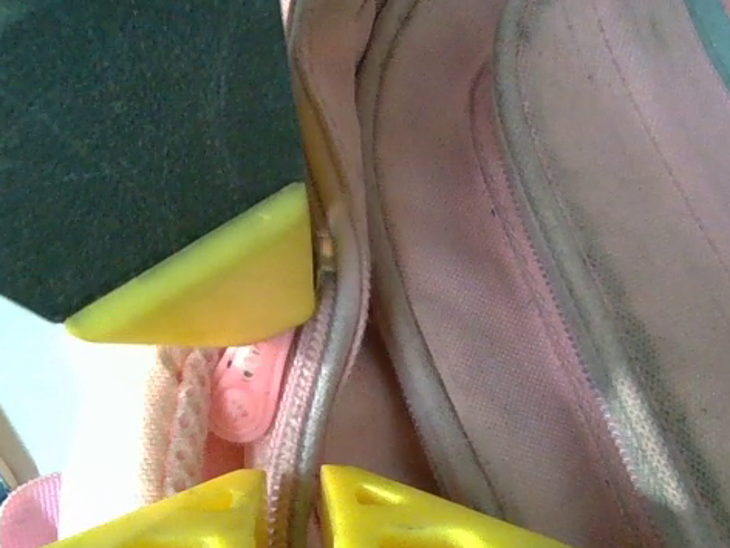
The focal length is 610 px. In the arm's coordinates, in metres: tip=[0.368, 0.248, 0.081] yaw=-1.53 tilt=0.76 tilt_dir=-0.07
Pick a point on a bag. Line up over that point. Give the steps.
Bag: at (535, 89)
Going straight down, the gripper lands at: (293, 500)
Offset right in the picture ≈ 0.049 m
Offset up in the picture ≈ 0.073 m
Picture right, in the arm's axes = (cos(yaw), sin(yaw)) = (cos(-1.53), sin(-1.53)) = (0.041, -0.999)
Picture up, in the arm's axes = (-sin(yaw), cos(yaw)) = (0.999, 0.041)
Move = offset right * picture right + offset up * picture up = 0.049 * (0.041, -0.999) + 0.073 * (0.999, 0.041) = (0.075, -0.046) m
Target = tip + move = (0.368, 0.248) + (0.075, -0.046) = (0.443, 0.202) m
Length of the move = sqrt(0.075^2 + (-0.046)^2) = 0.088 m
Lined up before moving (within 0.02 m)? 0.088 >= 0.02, so no
